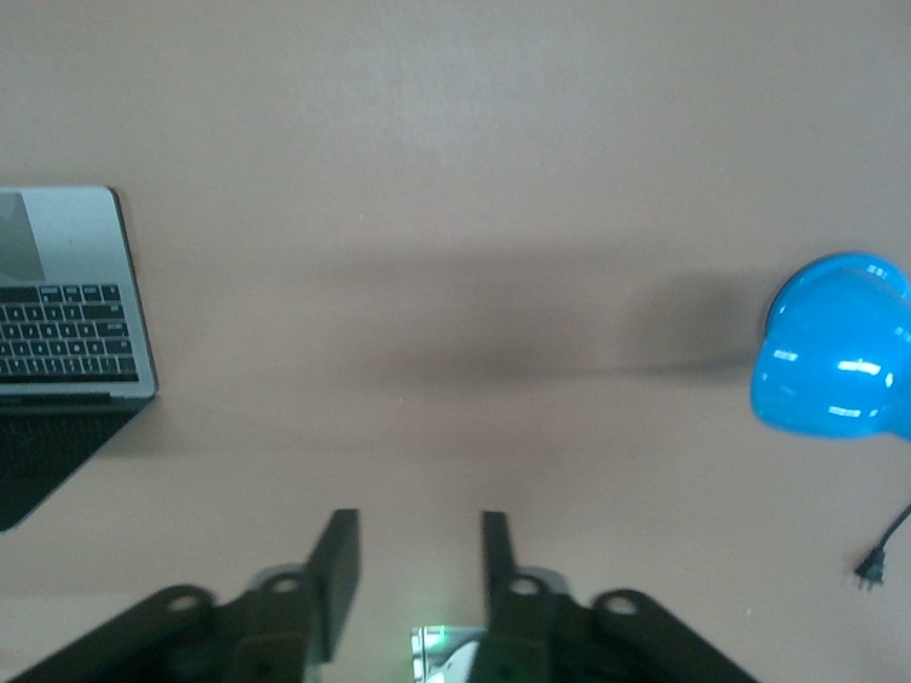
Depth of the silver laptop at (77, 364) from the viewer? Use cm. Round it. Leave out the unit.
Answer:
56
